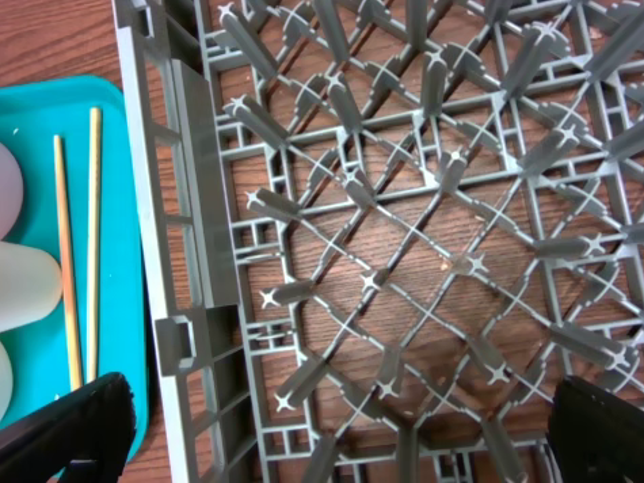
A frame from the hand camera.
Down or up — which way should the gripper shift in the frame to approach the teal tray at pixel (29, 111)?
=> up
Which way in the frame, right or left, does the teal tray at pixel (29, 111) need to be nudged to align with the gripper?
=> right
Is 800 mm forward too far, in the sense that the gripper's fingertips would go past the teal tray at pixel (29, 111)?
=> yes
